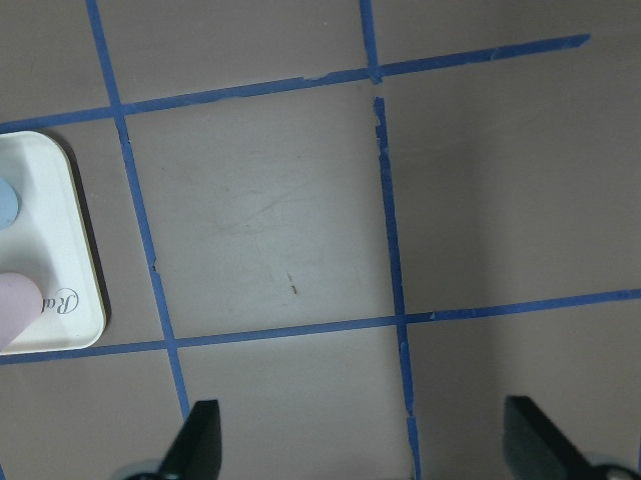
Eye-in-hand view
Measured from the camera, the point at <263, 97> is 422 mm away.
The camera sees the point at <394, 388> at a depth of 490 mm.
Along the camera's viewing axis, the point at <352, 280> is 463 mm out.
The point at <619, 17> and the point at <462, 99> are 144 mm apart.
